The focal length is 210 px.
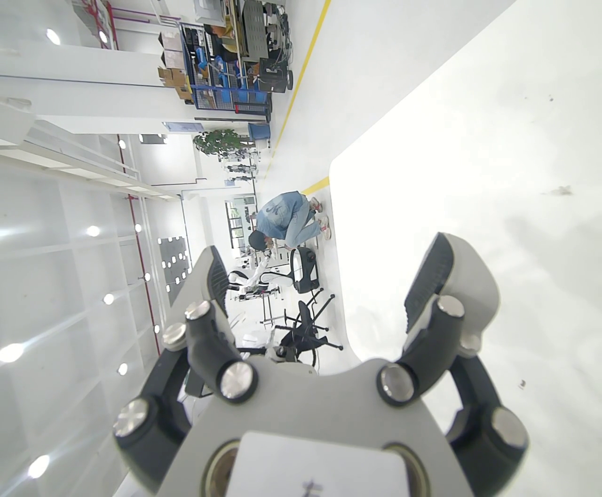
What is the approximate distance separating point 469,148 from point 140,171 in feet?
25.418

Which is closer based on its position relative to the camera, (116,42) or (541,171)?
(541,171)

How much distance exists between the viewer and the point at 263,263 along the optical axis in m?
2.928

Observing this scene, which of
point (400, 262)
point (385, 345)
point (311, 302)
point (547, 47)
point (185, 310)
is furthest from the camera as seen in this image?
point (311, 302)

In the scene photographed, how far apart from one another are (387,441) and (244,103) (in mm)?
5479

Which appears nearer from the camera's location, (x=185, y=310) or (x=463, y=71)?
(x=185, y=310)

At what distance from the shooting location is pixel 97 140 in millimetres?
4564

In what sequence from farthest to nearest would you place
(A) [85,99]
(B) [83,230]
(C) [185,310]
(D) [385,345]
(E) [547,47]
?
(B) [83,230] > (A) [85,99] > (D) [385,345] > (E) [547,47] > (C) [185,310]

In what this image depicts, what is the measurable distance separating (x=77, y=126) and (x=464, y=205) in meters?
6.315

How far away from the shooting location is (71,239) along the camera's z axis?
12.974ft

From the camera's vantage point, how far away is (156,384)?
0.225 feet

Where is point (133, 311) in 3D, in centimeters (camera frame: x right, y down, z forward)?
(-461.0, 195.2, 521.1)

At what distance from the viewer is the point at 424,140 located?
303 millimetres

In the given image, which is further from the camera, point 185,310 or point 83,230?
point 83,230

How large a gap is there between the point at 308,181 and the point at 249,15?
8.176ft

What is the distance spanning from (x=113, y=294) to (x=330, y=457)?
21.910 ft

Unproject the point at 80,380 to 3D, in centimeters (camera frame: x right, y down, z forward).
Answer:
(-427.6, 264.6, 372.9)

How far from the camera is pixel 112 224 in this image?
4932 millimetres

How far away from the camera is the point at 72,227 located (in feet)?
13.156

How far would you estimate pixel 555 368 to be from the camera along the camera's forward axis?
7.81 inches

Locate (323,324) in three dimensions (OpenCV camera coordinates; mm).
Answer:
(73, 1401, 3194)

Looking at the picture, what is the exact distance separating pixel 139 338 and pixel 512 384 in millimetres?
7323

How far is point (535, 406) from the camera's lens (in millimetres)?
216
